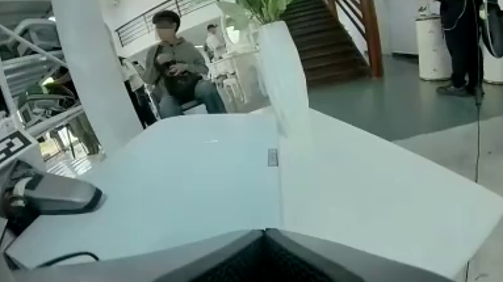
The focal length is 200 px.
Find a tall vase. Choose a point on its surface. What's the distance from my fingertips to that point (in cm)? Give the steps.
Where the fingertips would meet: pixel (254, 229), depth ≈ 10.7 cm
Tall vase: pixel (279, 88), depth ≈ 35.3 cm
Forward = object depth − fingertip depth = 35.3 − 10.7 = 24.6 cm
Right of the fingertips ≈ 2.9 cm
Down from the fingertips ≈ -14.0 cm
Total distance = √(forward² + right² + down²) = √(24.6² + 2.9² + (-14.0)²) = 28.5 cm
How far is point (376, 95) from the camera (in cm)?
196.0
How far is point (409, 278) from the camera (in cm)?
5.2
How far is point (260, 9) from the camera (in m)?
0.30
